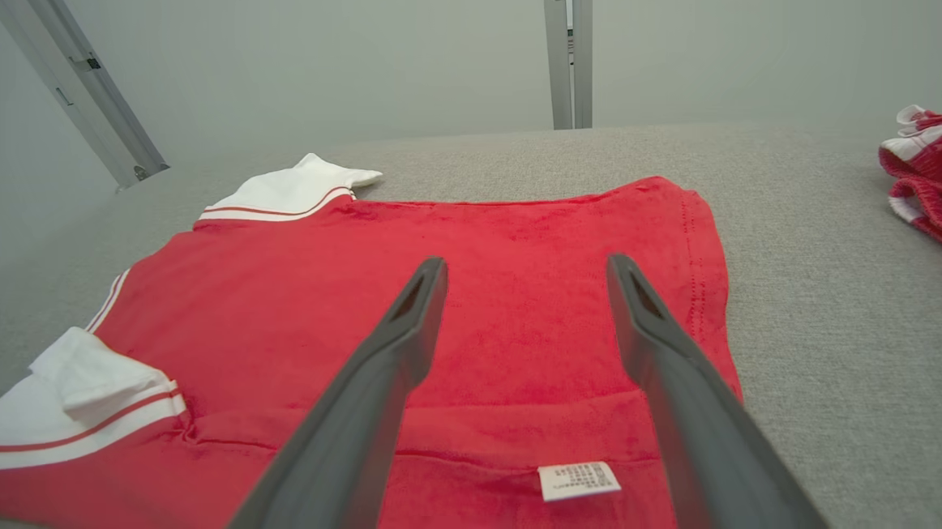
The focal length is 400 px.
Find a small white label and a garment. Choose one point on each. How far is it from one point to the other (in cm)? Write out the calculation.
Small white label: pixel (582, 479), depth ≈ 14.0 cm
Garment: pixel (243, 311), depth ≈ 26.6 cm
Difference in the image plane ≈ 20.8 cm
Depth difference = 26.6 - 14.0 = 12.6 cm
Distance = sqrt(difference in the image plane^2 + depth difference^2) = sqrt(20.8^2 + 12.6^2) = 24.3 cm
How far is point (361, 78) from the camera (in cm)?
77.8
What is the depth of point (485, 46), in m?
0.710
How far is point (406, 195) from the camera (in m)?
0.363
